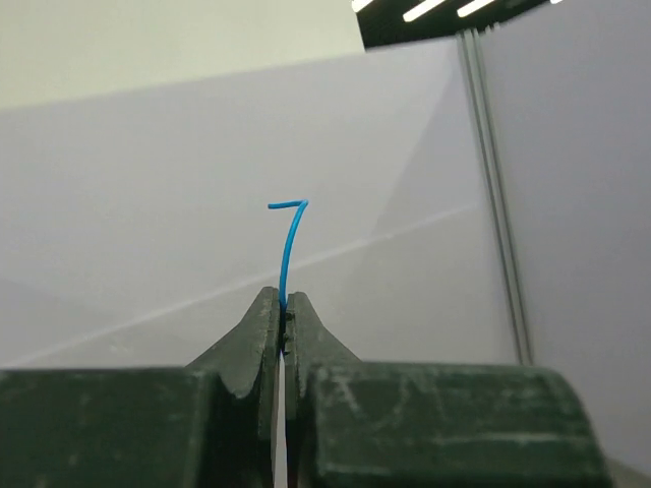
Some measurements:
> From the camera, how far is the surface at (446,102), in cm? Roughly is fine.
Approx. 97 centimeters.
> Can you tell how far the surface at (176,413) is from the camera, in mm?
Approx. 32 millimeters.
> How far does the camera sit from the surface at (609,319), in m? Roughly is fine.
Approx. 0.90 meters.
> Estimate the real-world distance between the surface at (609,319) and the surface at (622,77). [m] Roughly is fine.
Approx. 0.45 meters.
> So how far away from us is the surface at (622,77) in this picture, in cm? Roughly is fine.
Approx. 77 centimeters.
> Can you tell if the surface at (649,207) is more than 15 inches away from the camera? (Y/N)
Y.
